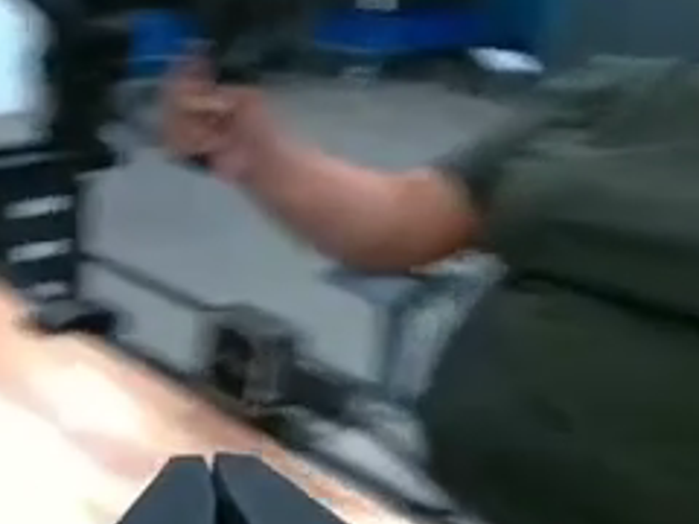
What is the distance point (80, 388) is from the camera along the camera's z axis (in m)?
0.491

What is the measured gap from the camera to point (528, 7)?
3.941m

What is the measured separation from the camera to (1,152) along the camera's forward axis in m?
0.814

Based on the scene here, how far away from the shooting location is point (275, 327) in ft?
1.548

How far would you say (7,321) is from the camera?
558 mm

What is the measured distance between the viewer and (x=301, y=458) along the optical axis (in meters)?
0.463

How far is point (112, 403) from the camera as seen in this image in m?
0.483

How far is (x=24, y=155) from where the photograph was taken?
82.5cm

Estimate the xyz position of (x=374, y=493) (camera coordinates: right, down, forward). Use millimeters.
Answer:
(10, 106, 440)

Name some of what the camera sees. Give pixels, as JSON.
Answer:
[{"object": "person", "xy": [677, 298]}]

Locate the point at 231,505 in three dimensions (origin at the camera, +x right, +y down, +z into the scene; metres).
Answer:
(-0.011, 0.023, 0.087)
